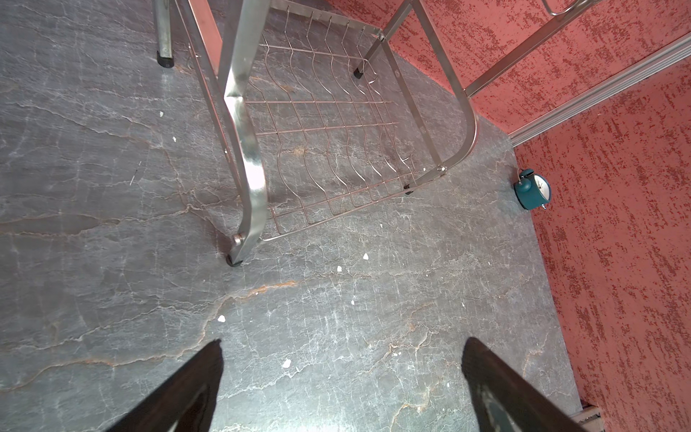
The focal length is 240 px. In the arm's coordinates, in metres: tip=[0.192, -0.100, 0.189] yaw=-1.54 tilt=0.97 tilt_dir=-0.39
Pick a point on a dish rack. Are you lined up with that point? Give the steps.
Dish rack: at (320, 159)
Where the gripper would land if lowered vertically: (243, 335)
Error right in the picture ~ 0.076 m
Error up in the picture ~ 0.217 m
Picture right, in the arm's axes = (cos(yaw), sin(yaw)) = (cos(-1.54), sin(-1.54)) = (0.031, -1.000)
Picture up, in the arm's axes = (-sin(yaw), cos(yaw)) = (1.000, 0.031)
Move = error right * picture right + error up * picture up = 0.076 * (0.031, -1.000) + 0.217 * (1.000, 0.031) = (0.219, -0.069) m
New position = tip + move = (0.192, -0.100) + (0.219, -0.069) = (0.411, -0.169) m
Distance to move = sqrt(0.219**2 + (-0.069)**2) = 0.230 m
Lined up (within 0.02 m)? 0.230 >= 0.02, so no
